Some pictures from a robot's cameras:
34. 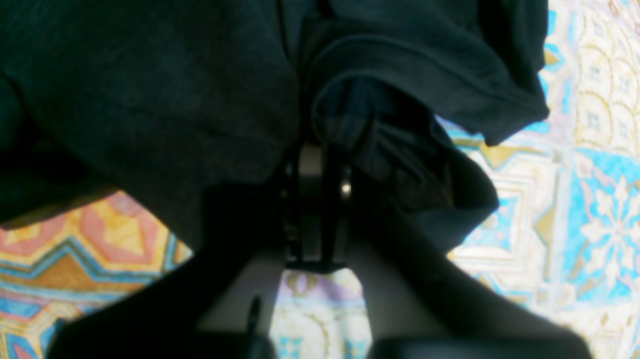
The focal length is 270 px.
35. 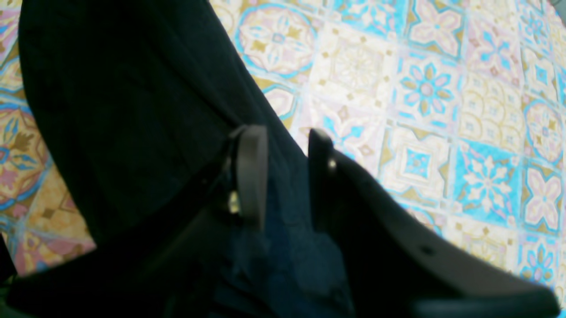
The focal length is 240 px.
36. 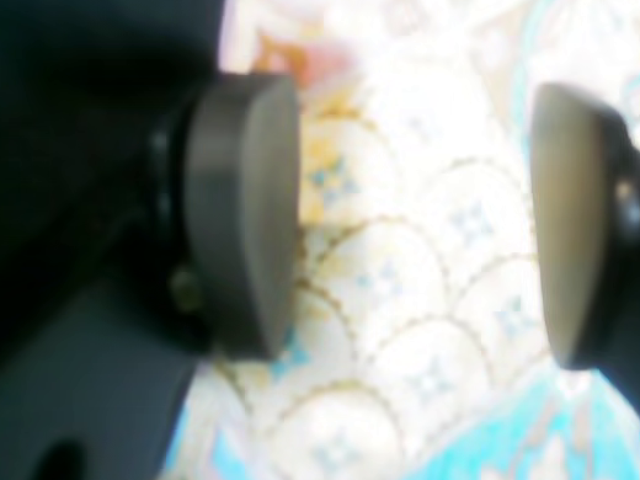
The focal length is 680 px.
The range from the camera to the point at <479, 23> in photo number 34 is 4.7 inches.
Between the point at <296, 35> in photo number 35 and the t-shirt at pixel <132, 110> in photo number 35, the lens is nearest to the t-shirt at pixel <132, 110> in photo number 35.
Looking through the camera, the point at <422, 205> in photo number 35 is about 9.8 inches away.
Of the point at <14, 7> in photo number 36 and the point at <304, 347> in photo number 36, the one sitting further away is the point at <304, 347> in photo number 36.
